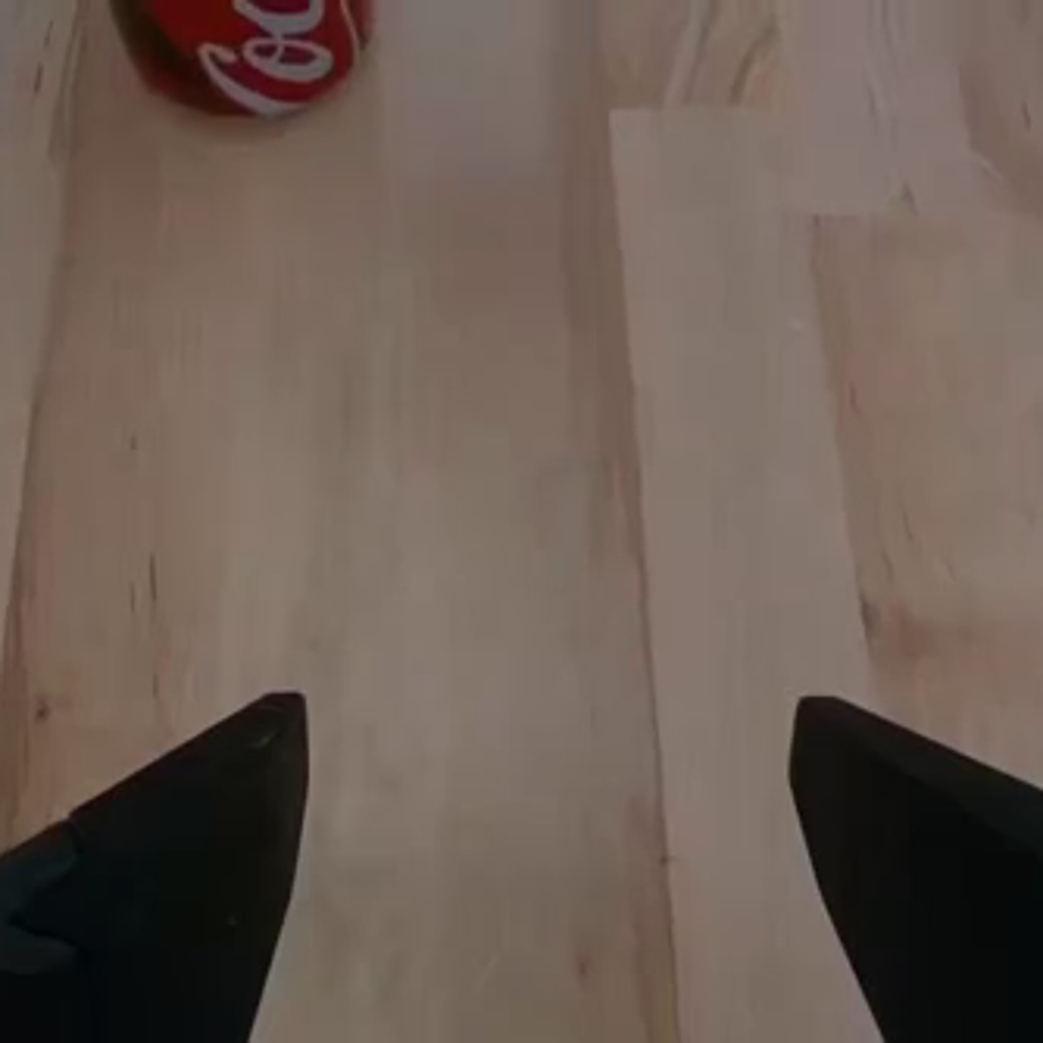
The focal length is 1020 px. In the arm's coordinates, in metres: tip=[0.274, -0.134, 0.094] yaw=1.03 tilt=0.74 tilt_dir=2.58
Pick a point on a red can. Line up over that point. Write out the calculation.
Red can: pixel (242, 57)
Where the gripper would land: (507, 855)
Error right in the image ≈ -0.063 m
Error up in the image ≈ 0.181 m
Image right, in the arm's axes = (cos(yaw), sin(yaw)) = (cos(1.03), sin(1.03)) = (0.515, 0.857)
Image up, in the arm's axes = (-sin(yaw), cos(yaw)) = (-0.857, 0.515)
Move = error right · image right + error up · image up = -0.063 · (0.515, 0.857) + 0.181 · (-0.857, 0.515) = (-0.188, 0.039) m
New position = tip + move = (0.274, -0.134) + (-0.188, 0.039) = (0.086, -0.095) m
Distance to move = √((-0.188)² + 0.039²) = 0.192 m
Lined up before moving (within 0.02 m)? 0.192 ≥ 0.02, so no
